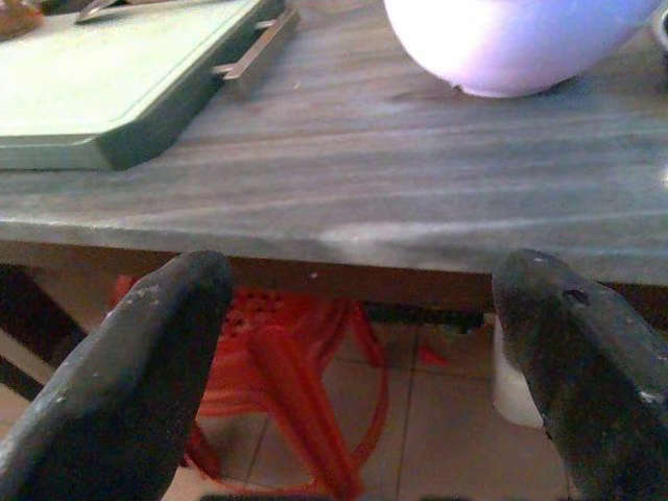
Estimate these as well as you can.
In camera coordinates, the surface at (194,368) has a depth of 8.1 cm.
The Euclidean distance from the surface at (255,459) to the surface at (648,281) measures 81.1 cm.
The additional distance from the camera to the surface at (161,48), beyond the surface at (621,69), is 9.9 cm.
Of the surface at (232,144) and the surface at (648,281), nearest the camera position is the surface at (648,281).
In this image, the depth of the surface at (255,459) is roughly 80.2 cm.
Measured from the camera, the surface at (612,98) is 20.4 cm away.
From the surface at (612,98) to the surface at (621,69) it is 3.3 cm.
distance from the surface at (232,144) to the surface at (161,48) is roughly 15.2 cm
